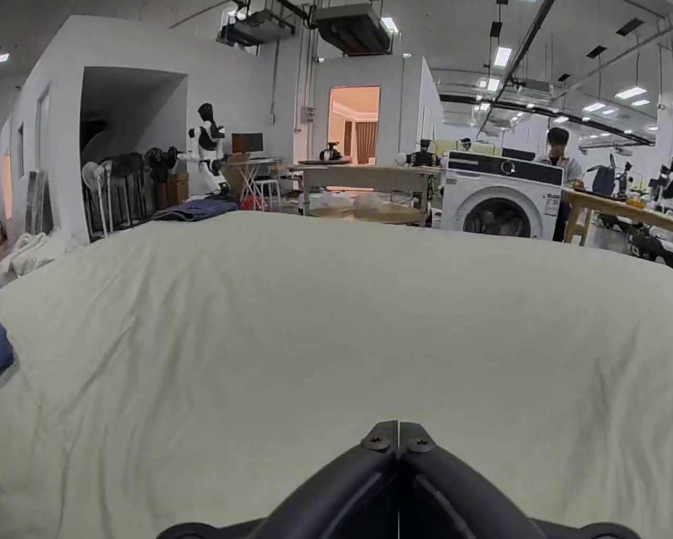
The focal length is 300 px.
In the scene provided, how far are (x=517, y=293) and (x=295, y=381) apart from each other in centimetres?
42.0

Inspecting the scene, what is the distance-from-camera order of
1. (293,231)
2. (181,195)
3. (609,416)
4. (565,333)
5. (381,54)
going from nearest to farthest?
1. (609,416)
2. (565,333)
3. (293,231)
4. (181,195)
5. (381,54)

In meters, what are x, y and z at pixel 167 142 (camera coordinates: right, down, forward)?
(-3.073, -2.237, 4.628)

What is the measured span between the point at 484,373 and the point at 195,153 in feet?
13.738

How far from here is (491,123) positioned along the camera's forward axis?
690.6 centimetres

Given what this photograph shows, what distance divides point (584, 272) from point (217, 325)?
2.624ft

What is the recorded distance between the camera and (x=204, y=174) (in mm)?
3736

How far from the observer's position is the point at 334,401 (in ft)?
0.920

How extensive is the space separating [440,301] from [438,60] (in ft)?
30.120

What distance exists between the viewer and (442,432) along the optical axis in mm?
232

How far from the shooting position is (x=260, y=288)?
0.520 m

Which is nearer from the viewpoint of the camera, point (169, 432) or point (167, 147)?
point (169, 432)

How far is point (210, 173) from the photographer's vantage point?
372.6cm

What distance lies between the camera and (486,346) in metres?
0.343

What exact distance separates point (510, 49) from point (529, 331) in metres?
7.282

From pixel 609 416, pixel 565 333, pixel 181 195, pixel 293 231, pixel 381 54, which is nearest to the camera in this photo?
pixel 609 416

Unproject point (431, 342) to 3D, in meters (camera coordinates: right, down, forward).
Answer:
(0.119, 0.093, 0.360)

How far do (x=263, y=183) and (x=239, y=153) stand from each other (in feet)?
4.214

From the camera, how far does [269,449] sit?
23.0cm

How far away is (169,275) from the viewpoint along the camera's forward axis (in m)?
0.576

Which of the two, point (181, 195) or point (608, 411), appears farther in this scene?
point (181, 195)

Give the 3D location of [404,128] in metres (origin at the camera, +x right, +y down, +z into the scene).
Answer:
(1.331, -3.019, 5.883)

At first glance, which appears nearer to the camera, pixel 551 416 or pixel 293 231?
pixel 551 416
